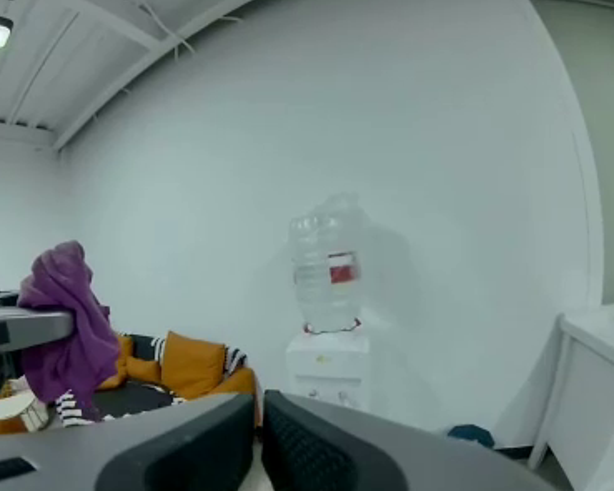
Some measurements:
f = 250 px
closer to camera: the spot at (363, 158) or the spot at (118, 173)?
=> The spot at (363, 158).
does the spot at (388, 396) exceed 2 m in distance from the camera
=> no
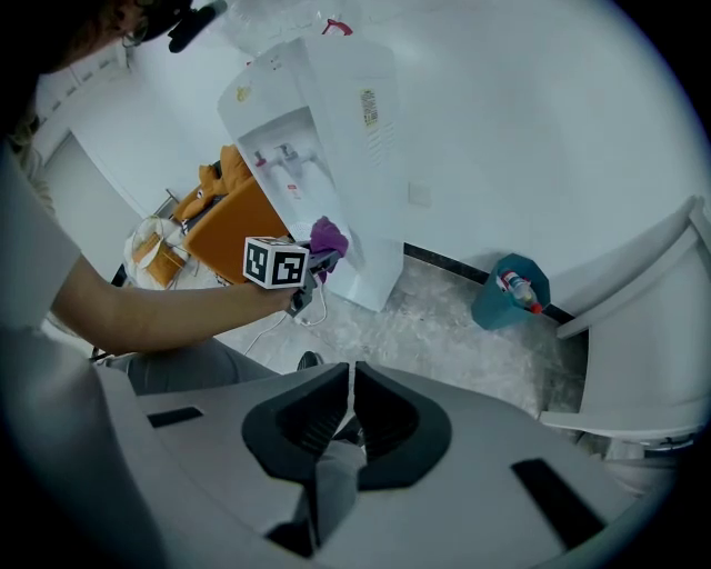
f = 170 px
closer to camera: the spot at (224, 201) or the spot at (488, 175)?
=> The spot at (488, 175).
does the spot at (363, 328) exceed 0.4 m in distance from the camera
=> yes
